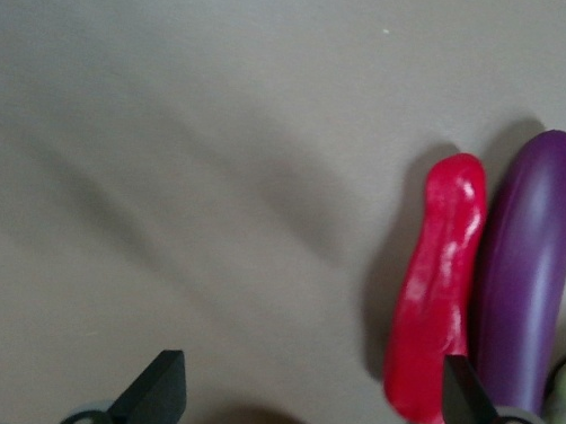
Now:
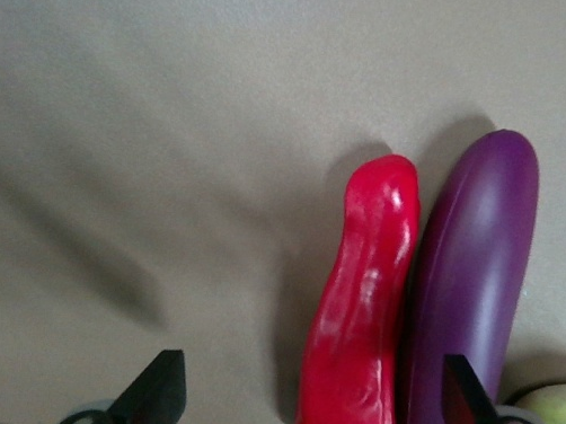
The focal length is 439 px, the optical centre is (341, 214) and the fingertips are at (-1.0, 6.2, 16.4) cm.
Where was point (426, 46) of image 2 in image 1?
[488, 65]
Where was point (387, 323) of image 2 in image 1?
[462, 286]
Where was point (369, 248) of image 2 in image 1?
[446, 229]
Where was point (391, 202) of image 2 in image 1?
[464, 191]
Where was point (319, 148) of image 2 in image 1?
[401, 149]
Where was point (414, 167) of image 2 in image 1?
[481, 163]
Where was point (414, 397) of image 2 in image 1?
[484, 349]
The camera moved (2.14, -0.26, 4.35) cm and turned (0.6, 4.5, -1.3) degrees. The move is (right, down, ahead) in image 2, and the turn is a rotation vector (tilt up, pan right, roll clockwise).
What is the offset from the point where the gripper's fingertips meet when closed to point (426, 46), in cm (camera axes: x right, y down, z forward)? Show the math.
In image 1: (488, 65)
Lens distortion: small
With the camera's turn undone = (488, 65) rotated by (-0.6, -4.5, 1.3) degrees = (453, 76)
Shift in y = 76 − 46 = 30 px
Pixels from centre = 76 − 214 = -138 px
Depth = (focal length × move down − pixels from centre × move ahead) ÷ shift = (439 × (-0.26) − (-138) × 4.35) ÷ 30 = (-114.14 − (-600.3)) ÷ 30 = 486.16 ÷ 30 = 16.2 cm
Right of the camera = (x − centre x) × depth ÷ focal length = (426 − 341) × 16.2 ÷ 439 = 3.1 cm
Down from the camera = (y − centre y) × depth ÷ focal length = (46 − 214) × 16.2 ÷ 439 = -6.2 cm
Offset = (right, down, depth) − fingertips = (3.1, -6.2, 16.2) − (-1.0, 6.2, 16.4) = (4.1, -12.4, -0.2) cm
Between the fingers? no
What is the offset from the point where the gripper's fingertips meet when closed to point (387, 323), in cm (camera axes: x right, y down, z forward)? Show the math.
In image 1: (462, 286)
Lens distortion: small
With the camera's turn undone = (462, 286) rotated by (-0.6, -4.5, 1.3) degrees = (424, 292)
Shift in x = 424 − 387 = 37 px
Pixels from centre = 424 − 341 = 83 px
Depth = (focal length × move right − pixels from centre × move ahead) ÷ shift = (439 × 2.14 − 83 × 4.35) ÷ 37 = (939.46 − 361.05) ÷ 37 = 578.41 ÷ 37 = 15.6 cm
Right of the camera = (x − centre x) × depth ÷ focal length = (387 − 341) × 15.6 ÷ 439 = 1.6 cm
Down from the camera = (y − centre y) × depth ÷ focal length = (323 − 214) × 15.6 ÷ 439 = 3.9 cm
Offset = (right, down, depth) − fingertips = (1.6, 3.9, 15.6) − (-1.0, 6.2, 16.4) = (2.6, -2.3, -0.8) cm
Between the fingers? no
